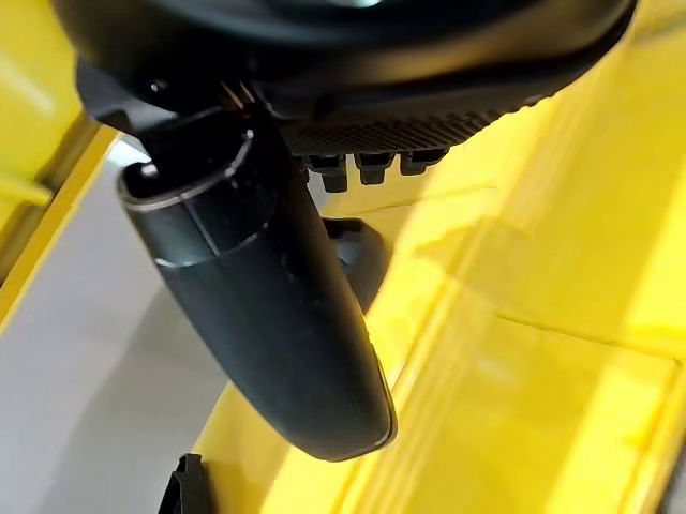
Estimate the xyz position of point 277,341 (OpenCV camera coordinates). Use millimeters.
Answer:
(-14, 16, 67)

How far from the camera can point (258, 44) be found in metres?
0.05

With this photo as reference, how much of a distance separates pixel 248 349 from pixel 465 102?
0.07 m

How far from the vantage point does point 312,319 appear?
0.07 m

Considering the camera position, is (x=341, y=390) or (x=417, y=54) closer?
(x=417, y=54)

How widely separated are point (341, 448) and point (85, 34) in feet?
0.34

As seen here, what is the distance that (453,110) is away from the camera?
0.212 ft

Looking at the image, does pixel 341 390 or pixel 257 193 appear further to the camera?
pixel 341 390

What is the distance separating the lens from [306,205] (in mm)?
63

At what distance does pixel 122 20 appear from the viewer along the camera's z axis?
0.05m

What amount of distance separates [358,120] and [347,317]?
0.04 m

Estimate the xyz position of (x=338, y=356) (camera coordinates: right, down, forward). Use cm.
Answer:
(-0.1, 2.1, 7.4)

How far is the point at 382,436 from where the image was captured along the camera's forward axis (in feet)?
0.31

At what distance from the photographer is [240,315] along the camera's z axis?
6.4cm

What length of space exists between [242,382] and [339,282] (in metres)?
0.03

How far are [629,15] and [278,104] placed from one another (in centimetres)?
6.5

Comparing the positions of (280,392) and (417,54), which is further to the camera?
(280,392)

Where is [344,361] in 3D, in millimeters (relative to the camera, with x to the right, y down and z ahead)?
(0, 22, 76)

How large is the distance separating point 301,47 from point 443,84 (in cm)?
2.5

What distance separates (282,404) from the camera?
3.07 inches

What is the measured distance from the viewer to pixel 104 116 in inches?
2.20
